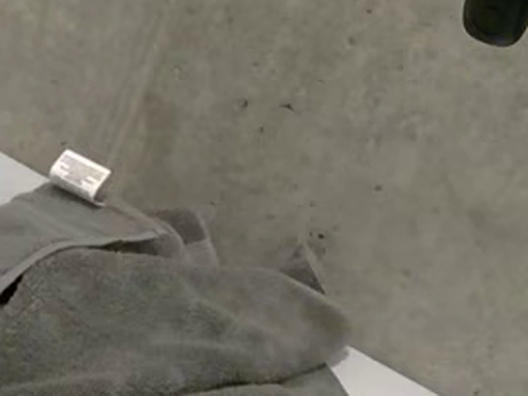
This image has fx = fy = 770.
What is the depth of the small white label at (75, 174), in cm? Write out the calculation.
Physical span ≈ 4.4 cm
Edge pixels: (53, 164), (103, 187)
Span in the image = √((103 - 53)² + (187 - 164)²) = 55 px
Distance = focal length × physical span / span in the image = 770 × 4.4 / 55 = 61.6 cm
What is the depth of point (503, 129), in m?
0.626
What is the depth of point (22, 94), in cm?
73.6
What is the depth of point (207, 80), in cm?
68.5
